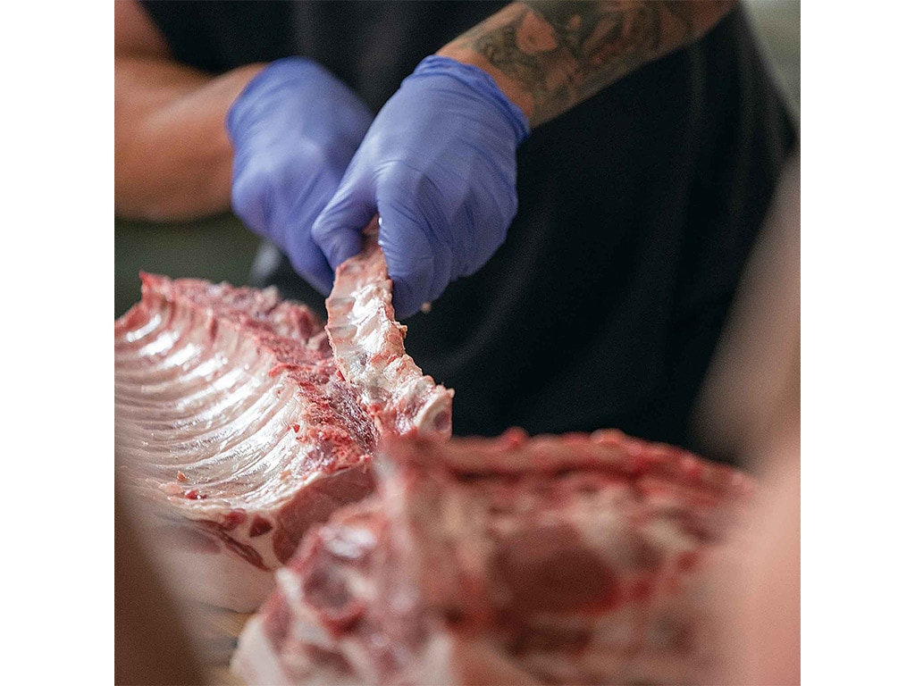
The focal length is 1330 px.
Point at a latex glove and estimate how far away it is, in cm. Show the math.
Location: (431, 181)
Edges: (394, 307), (481, 70)
Size in pixels = √((481 - 394)² + (307 - 70)²) = 252 px
Actual size ≈ 15.2 cm
Distance from the camera = focal length × actual size / size in pixels = 1330 × 15.2 / 252 = 80.2 cm
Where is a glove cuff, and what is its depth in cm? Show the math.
Location: (478, 86)
Edges: (427, 57), (530, 127)
Size in pixels = √((530 - 427)² + (127 - 57)²) = 125 px
Actual size ≈ 7.6 cm
Distance from the camera = focal length × actual size / size in pixels = 1330 × 7.6 / 125 = 80.9 cm
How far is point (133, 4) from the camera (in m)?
1.010
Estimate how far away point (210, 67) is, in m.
1.081
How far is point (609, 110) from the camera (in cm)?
92.2
